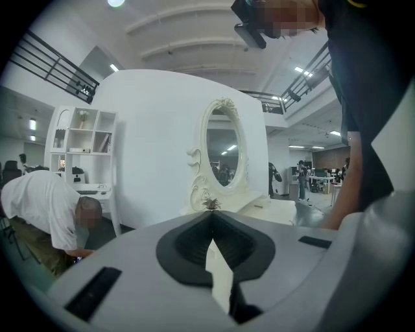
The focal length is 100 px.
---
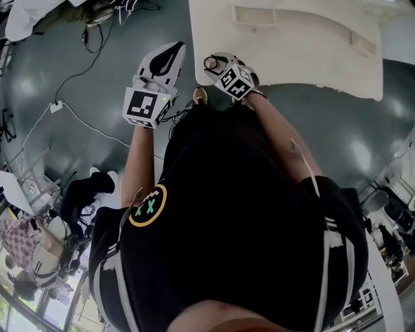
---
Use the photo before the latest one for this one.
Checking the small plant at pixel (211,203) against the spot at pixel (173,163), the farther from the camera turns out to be the spot at pixel (173,163).
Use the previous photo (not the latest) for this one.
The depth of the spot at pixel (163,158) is 1.29 m.
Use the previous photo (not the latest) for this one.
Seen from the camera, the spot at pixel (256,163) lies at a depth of 1.07 m.
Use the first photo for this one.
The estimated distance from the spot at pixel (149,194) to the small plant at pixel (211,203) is 1.22 m.
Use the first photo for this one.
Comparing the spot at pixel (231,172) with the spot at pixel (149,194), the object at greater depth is the spot at pixel (149,194).
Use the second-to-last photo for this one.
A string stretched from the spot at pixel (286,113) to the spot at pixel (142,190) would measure 4.46 m.
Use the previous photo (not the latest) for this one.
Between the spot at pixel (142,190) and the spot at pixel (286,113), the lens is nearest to the spot at pixel (142,190).
